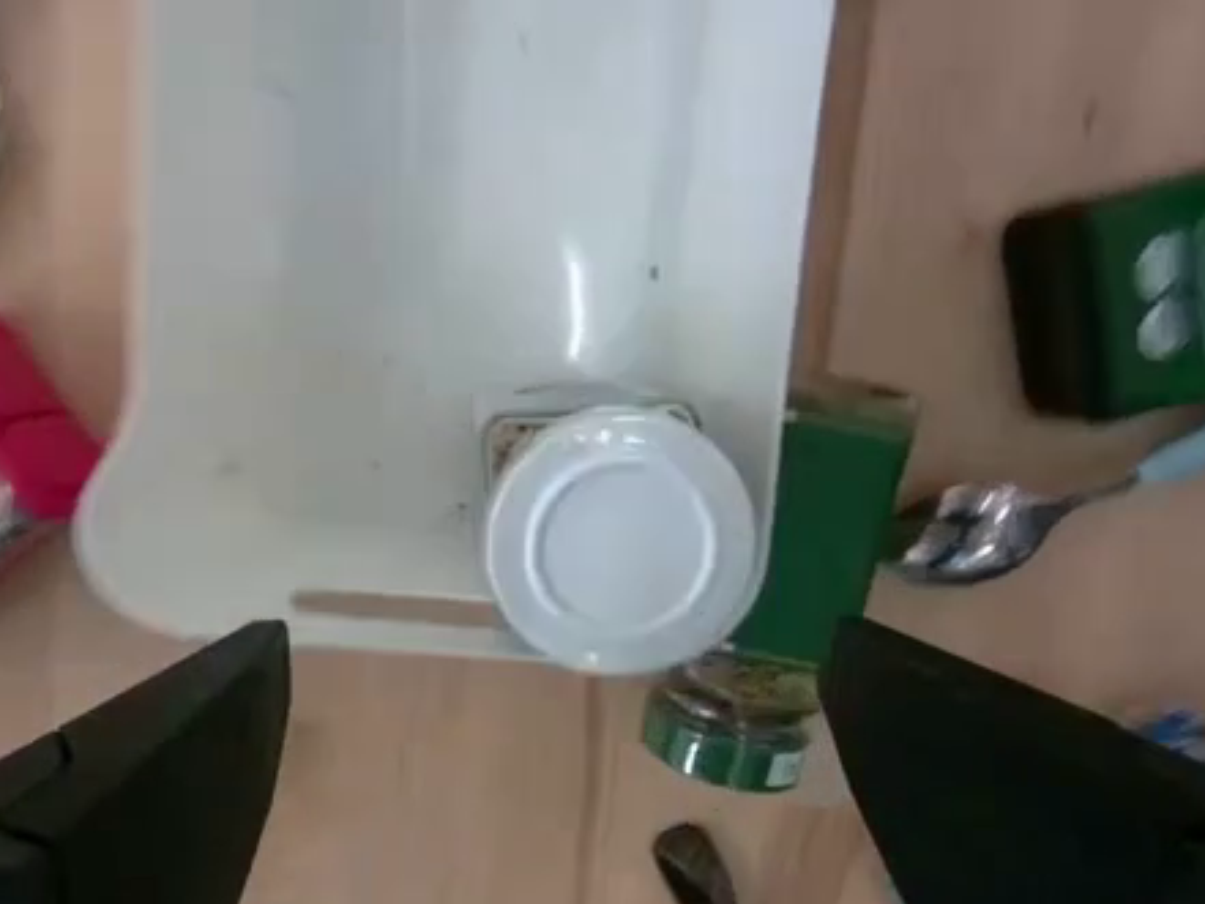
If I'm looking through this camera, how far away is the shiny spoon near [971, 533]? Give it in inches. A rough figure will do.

Approx. 10 inches

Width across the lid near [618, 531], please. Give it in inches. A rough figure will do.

Approx. 2 inches

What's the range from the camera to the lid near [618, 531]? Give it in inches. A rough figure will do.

Approx. 6 inches

